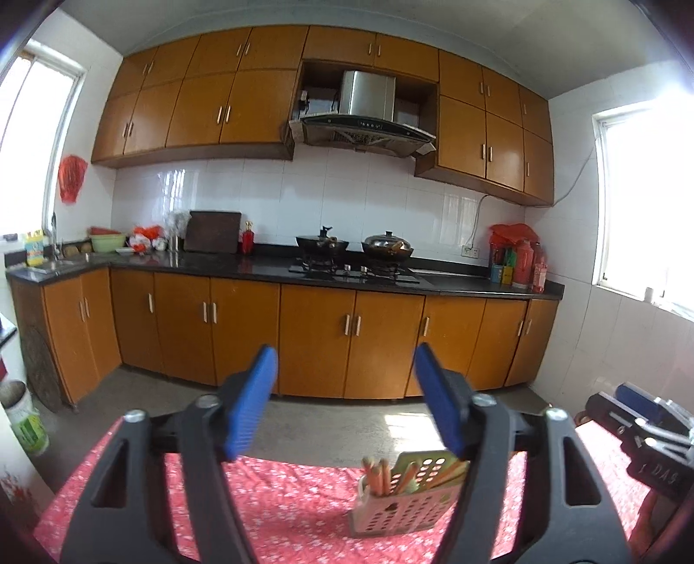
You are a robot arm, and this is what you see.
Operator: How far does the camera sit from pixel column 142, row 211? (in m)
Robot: 1.621 m
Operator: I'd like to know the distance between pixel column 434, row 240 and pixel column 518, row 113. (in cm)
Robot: 127.2 cm
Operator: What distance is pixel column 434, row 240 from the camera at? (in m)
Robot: 1.906 m
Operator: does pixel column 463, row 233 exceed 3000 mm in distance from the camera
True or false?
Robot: False
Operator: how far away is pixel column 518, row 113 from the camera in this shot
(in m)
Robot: 1.401 m
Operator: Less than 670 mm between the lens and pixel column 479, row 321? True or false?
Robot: False
